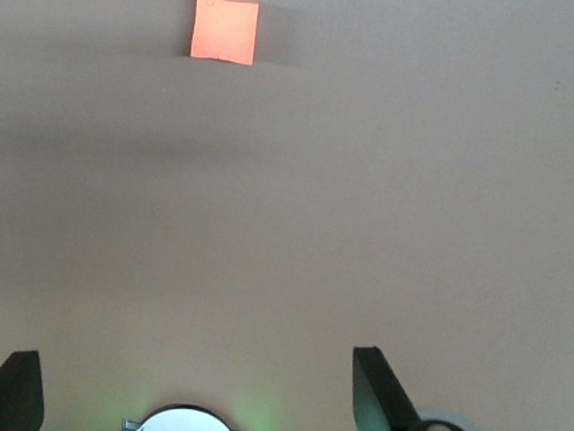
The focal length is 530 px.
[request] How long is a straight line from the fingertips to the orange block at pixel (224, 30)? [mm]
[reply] 410
